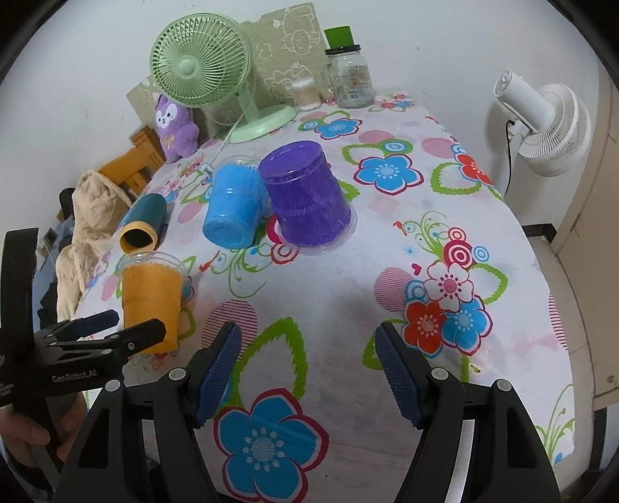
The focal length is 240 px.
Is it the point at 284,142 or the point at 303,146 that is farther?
the point at 284,142

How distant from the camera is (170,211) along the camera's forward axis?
14.60 inches

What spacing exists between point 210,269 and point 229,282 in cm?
3.6

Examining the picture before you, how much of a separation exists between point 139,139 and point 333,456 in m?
0.863

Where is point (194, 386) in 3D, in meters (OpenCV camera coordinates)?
(-0.039, 0.042, 0.068)

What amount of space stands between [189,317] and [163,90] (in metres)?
0.475

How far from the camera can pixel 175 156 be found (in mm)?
552

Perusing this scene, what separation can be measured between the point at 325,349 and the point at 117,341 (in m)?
0.144

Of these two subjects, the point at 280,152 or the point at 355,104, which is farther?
the point at 355,104

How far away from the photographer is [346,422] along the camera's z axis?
0.127 metres

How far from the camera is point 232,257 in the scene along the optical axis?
0.801ft

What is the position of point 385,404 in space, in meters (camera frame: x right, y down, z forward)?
(0.050, 0.089, 0.126)

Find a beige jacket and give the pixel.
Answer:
[87, 216]

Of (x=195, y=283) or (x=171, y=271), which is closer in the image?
(x=171, y=271)

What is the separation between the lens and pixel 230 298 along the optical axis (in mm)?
213

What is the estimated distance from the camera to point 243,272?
0.228 metres

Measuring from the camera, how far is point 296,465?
0.378 ft

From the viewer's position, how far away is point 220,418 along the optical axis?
0.483 ft
